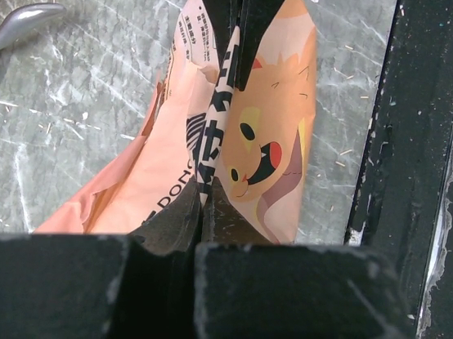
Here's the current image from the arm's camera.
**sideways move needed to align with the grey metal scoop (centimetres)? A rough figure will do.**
17 centimeters to the left

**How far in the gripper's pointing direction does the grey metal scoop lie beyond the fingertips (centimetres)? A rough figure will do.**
18 centimeters

